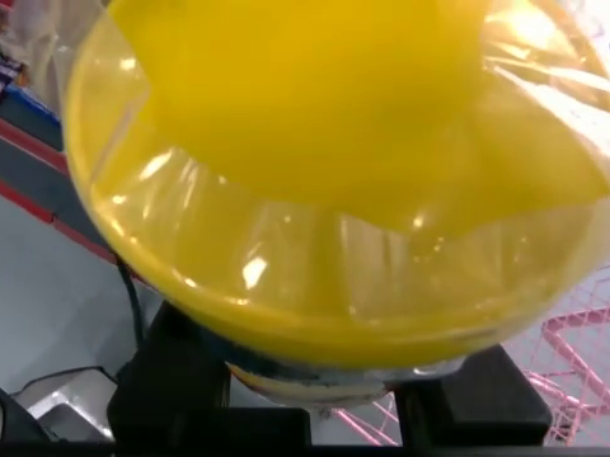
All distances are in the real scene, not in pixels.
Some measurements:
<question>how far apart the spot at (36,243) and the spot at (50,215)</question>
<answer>About 11.2 cm</answer>
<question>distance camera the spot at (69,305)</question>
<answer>About 111.9 cm</answer>
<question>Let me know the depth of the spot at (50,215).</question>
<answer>About 115.2 cm</answer>
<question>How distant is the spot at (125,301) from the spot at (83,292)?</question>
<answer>About 12.5 cm</answer>
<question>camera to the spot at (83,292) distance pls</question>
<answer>About 113.9 cm</answer>
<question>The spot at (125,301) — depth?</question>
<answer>About 114.2 cm</answer>
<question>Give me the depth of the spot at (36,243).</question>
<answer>About 118.8 cm</answer>
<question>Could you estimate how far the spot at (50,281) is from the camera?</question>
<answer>About 114.3 cm</answer>
